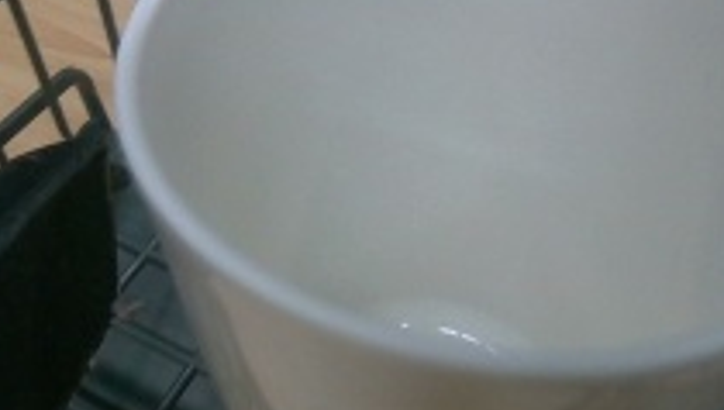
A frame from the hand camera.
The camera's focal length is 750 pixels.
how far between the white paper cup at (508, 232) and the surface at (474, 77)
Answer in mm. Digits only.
30
